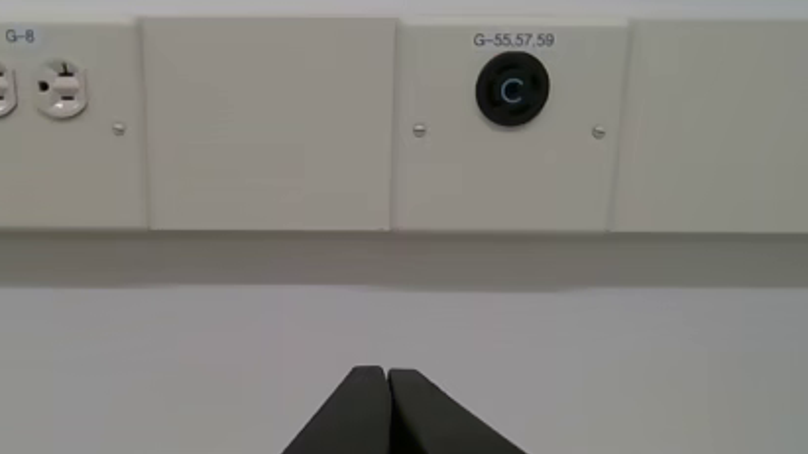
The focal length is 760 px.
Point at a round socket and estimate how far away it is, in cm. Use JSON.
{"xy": [512, 85], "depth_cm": 42.9}
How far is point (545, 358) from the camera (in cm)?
54.0
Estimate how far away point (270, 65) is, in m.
0.427
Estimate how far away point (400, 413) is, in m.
0.089
